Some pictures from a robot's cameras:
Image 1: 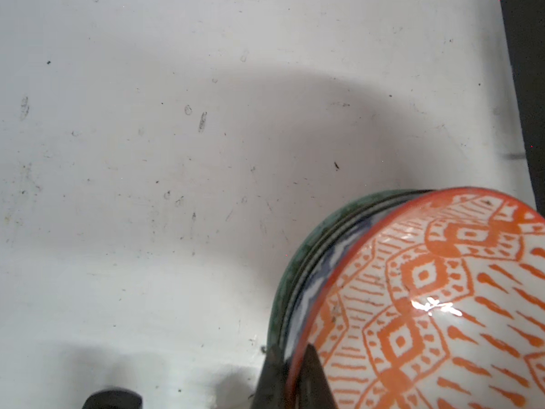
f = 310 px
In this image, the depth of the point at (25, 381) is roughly 174 millimeters.
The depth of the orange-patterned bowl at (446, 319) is 142 millimeters.
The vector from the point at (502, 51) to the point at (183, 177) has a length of 223 millimeters.
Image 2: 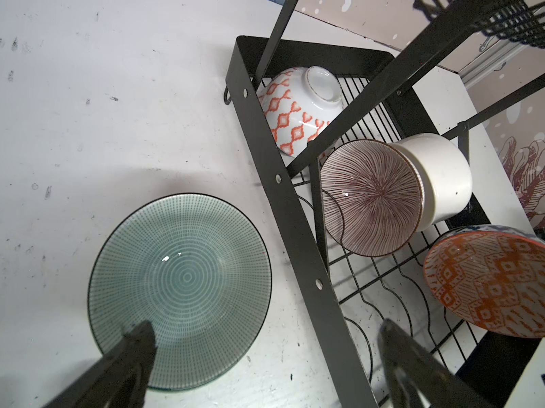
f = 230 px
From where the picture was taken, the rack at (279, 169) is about 213 millimeters away.
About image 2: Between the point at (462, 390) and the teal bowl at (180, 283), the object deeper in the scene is the teal bowl at (180, 283).
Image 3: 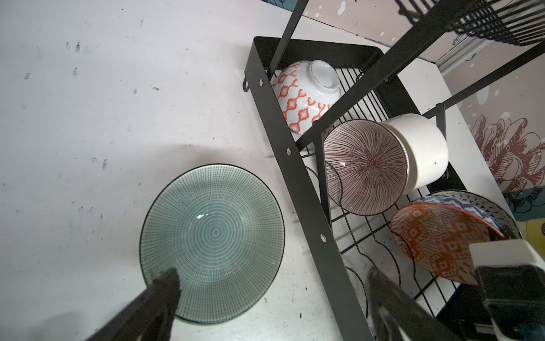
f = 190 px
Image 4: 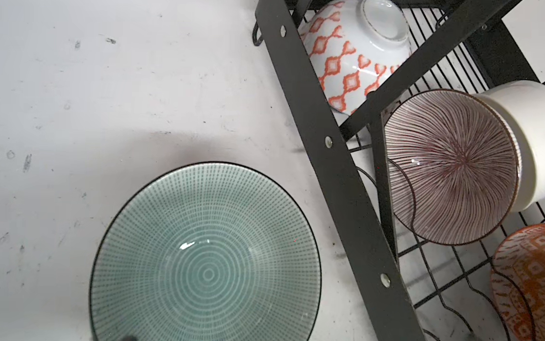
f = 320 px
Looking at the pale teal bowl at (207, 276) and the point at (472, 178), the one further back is the point at (472, 178).
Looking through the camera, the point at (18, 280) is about 202 millimeters away.
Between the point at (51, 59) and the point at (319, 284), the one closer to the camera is the point at (319, 284).
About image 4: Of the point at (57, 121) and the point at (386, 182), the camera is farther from the point at (57, 121).
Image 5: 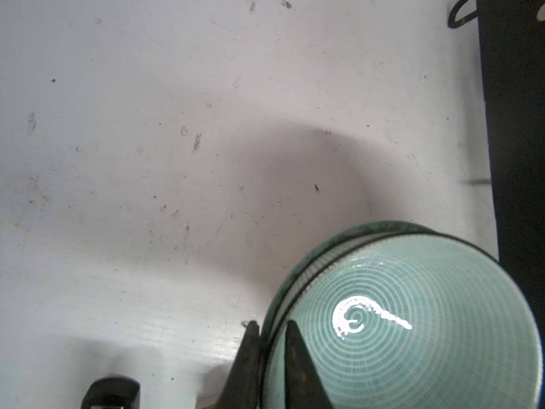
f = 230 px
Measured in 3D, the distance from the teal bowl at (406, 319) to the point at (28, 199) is 231 millimeters.
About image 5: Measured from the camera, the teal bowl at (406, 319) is 131 millimeters away.
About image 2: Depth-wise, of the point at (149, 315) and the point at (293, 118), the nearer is the point at (149, 315).
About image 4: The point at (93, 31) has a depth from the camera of 273 millimeters.
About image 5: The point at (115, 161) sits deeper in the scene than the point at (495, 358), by 38 millimeters.
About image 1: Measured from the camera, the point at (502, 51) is 194 millimeters away.
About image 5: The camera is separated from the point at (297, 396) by 61 millimeters.
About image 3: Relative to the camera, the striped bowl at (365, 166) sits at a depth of 275 millimeters.
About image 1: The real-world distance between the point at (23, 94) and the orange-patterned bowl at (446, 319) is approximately 250 millimeters.
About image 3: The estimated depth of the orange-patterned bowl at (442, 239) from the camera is 279 millimeters.
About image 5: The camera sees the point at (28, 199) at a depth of 137 millimeters.
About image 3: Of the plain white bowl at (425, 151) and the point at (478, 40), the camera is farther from the point at (478, 40).
